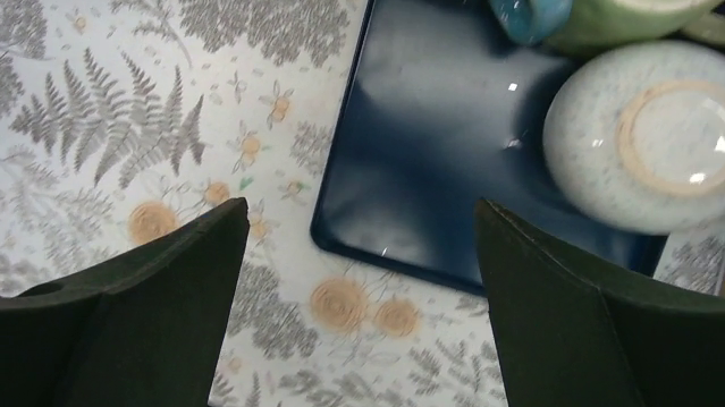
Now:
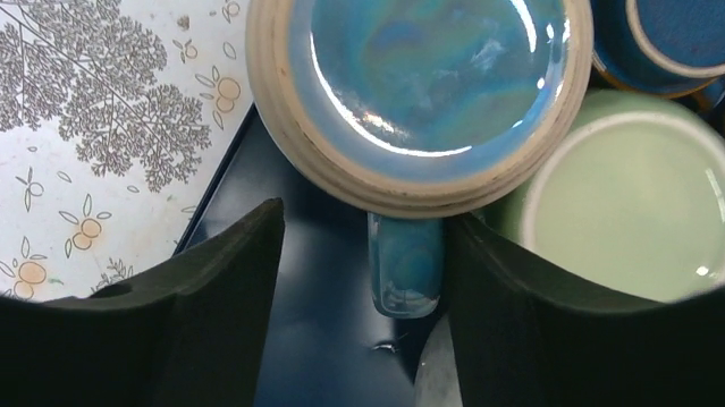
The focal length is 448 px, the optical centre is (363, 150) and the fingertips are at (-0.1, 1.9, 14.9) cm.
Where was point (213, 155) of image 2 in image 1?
[353, 29]
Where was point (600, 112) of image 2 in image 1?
out of view
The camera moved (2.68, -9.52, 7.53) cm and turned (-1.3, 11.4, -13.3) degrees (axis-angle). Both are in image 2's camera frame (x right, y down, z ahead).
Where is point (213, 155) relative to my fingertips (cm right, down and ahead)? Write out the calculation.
Match in image 1: (353, 29)
Lens distortion: small
Without the rotation = (353, 29) rotated by (1.3, -11.4, 13.3) degrees = (293, 6)
Parallax in y = 6 - 155 = -149 px
Pixels from centre = 6 - 150 = -144 px
Depth = (focal length * move down - pixels from centre * move ahead) / parallax = (448 * (-9.52) - (-144) * 7.53) / (-149) = (-4264.96 - (-1084.32)) / (-149) = -3180.64 / (-149) = 21.3 cm
Right of the camera = (x - centre x) * depth / focal length = (213 - 363) * 21.3 / 448 = -7.1 cm
Down from the camera = (y - centre y) * depth / focal length = (155 - 150) * 21.3 / 448 = 0.2 cm
From the fingertips = (right, down, depth) - fingertips = (-7.1, 0.2, 21.3) - (-0.1, 1.9, 14.9) = (-7.0, -1.7, 6.4) cm
Between the fingers? no
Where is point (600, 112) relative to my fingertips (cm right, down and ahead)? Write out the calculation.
Match in image 1: out of view, so can't triangulate
Depth by eye: about 13.2 cm
Right of the camera = (x - centre x) * depth / focal length = (600 - 363) * 13.2 / 448 = 7.0 cm
Down from the camera = (y - centre y) * depth / focal length = (112 - 150) * 13.2 / 448 = -1.1 cm
From the fingertips = (right, down, depth) - fingertips = (7.0, -1.1, 13.2) - (-0.1, 1.9, 14.9) = (7.1, -3.0, -1.7) cm
Between the fingers? no
